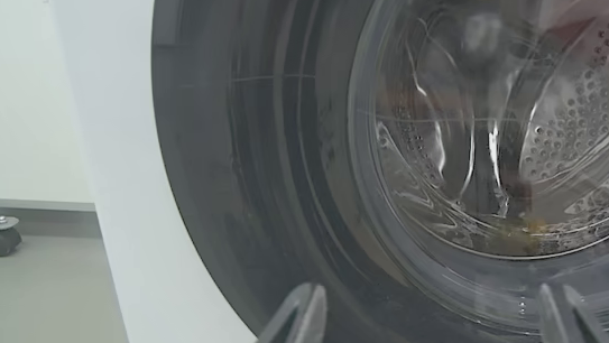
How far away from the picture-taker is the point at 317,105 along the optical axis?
0.31 metres

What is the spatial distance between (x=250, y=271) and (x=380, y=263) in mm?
82

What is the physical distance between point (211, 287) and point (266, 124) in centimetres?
12.6

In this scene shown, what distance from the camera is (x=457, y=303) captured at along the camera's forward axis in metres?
0.36

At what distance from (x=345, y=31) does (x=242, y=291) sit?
0.16 meters

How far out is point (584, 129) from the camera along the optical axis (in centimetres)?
34.6

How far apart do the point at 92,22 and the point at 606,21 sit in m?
0.28

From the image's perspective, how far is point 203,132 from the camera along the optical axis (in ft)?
1.01

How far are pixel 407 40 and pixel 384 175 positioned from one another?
81mm

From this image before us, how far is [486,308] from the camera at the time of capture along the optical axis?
0.36 meters

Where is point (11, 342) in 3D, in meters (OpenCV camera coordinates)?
(-0.414, 0.247, 0.844)

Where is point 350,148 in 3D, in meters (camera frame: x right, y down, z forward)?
(0.028, -0.013, 0.330)

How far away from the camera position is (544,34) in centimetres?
32.3

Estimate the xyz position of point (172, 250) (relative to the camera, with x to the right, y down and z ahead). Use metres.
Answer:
(-0.081, 0.051, 0.366)

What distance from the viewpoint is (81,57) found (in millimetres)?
330

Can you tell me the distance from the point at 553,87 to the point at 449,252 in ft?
0.42

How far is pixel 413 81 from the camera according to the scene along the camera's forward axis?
0.33 metres

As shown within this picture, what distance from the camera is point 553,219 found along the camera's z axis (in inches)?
14.52
